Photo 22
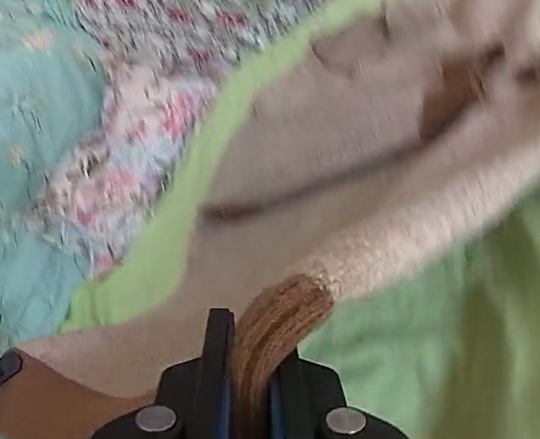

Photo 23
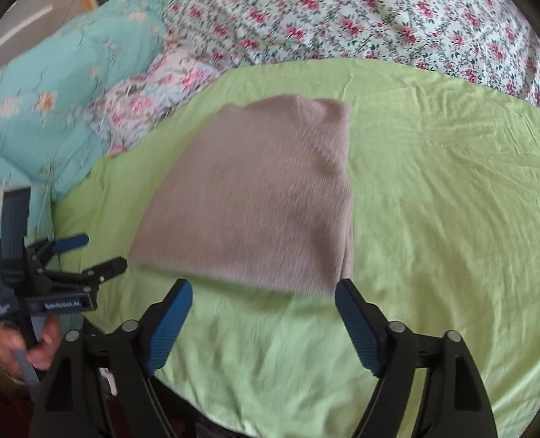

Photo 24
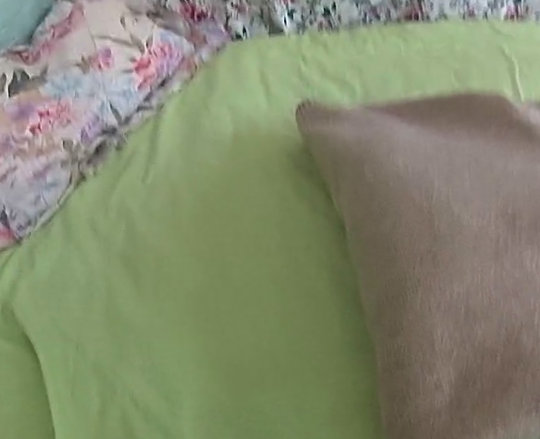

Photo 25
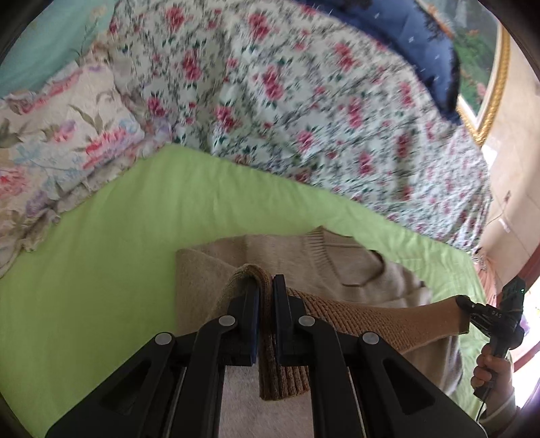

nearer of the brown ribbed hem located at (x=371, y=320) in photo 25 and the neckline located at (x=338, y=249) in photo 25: The brown ribbed hem
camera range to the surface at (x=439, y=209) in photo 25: 48.1 cm
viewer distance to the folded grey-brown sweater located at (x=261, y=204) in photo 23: 19.3 cm
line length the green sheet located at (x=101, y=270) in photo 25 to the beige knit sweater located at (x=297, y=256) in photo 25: 24.2 cm
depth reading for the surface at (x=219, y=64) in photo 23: 59.7 cm
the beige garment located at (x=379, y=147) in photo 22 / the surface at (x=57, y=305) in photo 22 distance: 66.8 cm
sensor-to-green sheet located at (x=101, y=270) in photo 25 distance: 17.6 cm
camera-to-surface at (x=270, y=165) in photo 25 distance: 39.5 cm
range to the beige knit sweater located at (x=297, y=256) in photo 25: 26.7 cm
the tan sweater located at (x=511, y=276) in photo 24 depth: 21.0 cm
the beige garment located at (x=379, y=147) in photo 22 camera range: 41.8 cm
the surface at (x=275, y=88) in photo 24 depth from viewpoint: 54.9 cm
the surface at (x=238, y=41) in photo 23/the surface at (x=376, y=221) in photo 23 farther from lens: The surface at (x=238, y=41) in photo 23
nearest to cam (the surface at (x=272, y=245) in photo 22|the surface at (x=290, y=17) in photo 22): The surface at (x=272, y=245) in photo 22
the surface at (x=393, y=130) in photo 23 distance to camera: 29.2 cm
